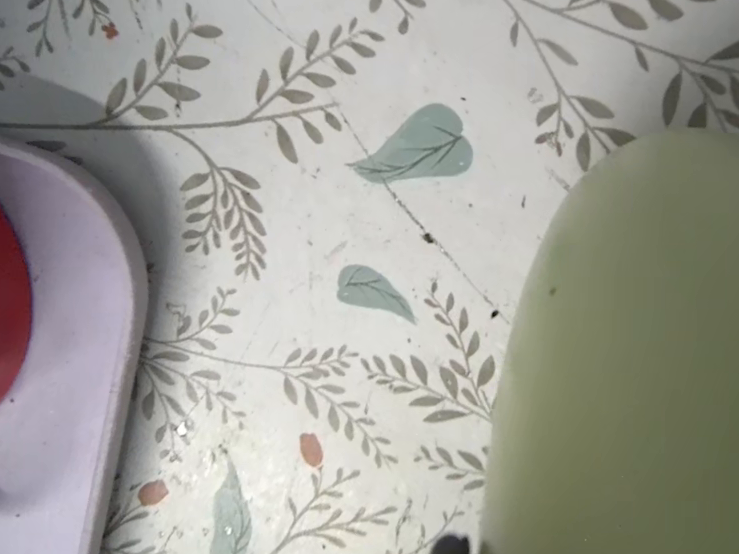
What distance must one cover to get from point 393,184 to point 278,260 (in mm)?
38

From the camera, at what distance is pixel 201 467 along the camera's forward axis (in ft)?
0.709

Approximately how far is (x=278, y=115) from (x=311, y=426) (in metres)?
0.082

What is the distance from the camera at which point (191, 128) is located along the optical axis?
0.619 feet

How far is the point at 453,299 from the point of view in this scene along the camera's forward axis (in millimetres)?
183

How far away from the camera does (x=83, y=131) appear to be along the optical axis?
197 millimetres

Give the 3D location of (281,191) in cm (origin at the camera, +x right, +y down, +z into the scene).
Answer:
(-2.2, -2.2, 18.7)

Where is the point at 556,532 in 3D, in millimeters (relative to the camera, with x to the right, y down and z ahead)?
(19, 23, 67)

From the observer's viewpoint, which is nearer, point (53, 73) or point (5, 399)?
point (53, 73)

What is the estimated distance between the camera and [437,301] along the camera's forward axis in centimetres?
18.4

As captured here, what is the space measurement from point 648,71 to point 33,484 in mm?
205

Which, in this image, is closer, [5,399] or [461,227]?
[461,227]

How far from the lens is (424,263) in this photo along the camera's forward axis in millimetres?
182

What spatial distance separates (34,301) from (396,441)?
4.19 inches

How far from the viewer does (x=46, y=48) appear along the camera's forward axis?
0.633ft

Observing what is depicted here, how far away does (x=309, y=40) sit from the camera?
174mm

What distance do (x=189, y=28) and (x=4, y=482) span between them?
0.449ft

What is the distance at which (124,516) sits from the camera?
0.227 metres

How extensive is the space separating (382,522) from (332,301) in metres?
0.063

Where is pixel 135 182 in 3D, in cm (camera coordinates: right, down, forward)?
(-6.1, -2.5, 19.7)
